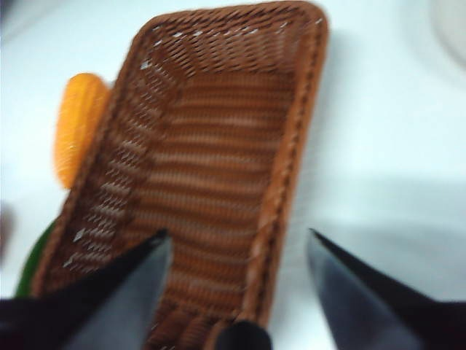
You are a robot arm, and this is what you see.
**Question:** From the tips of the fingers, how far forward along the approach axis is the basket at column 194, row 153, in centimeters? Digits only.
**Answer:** 21.0

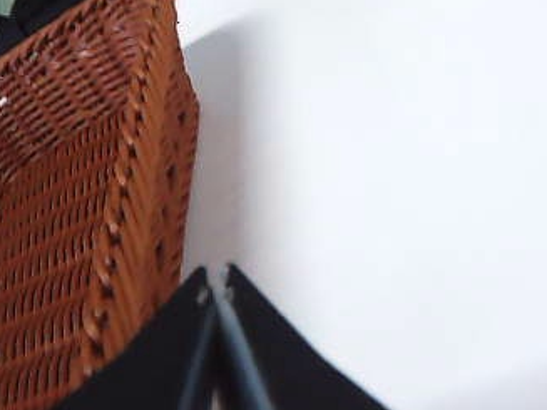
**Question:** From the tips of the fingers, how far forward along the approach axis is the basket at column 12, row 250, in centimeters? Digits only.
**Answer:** 23.6

